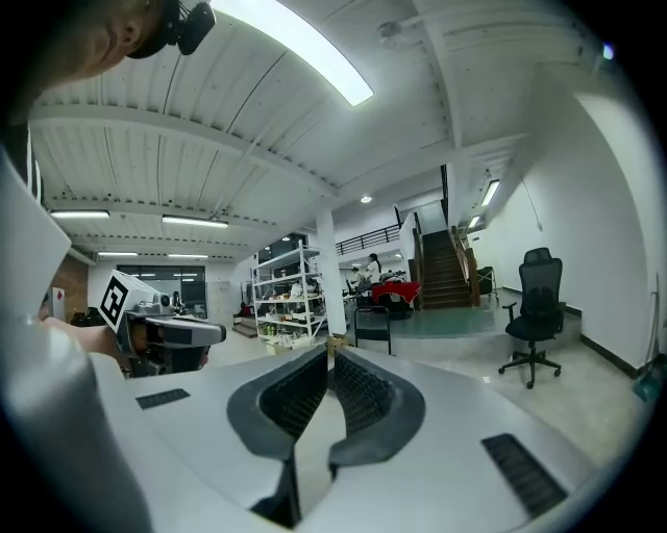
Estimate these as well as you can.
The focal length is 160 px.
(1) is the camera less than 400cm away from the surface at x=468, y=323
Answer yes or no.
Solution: Yes.
